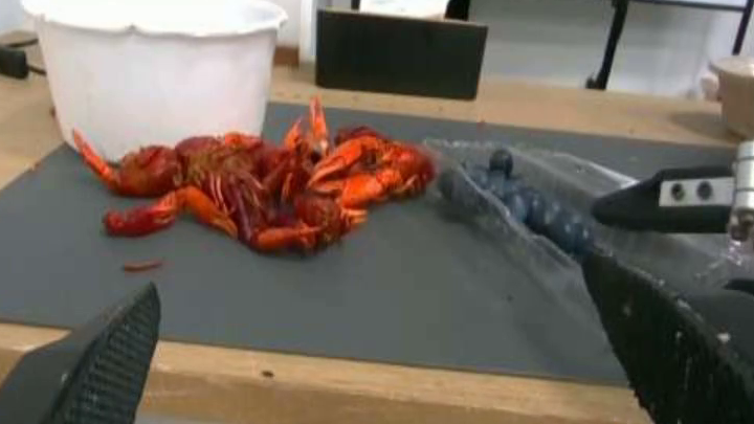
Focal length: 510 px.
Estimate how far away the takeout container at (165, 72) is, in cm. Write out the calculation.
Physical size: about 18.5 cm
Opposite edges: (47, 75), (270, 70)
Size in the image = sqrt((270 - 47)^2 + (75 - 70)^2) = 223 px
Depth = focal length * physical size / size in the image = 510 * 18.5 / 223 = 42.3 cm
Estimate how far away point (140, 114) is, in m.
0.404
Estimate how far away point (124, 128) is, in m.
0.411
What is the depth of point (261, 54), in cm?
44.5
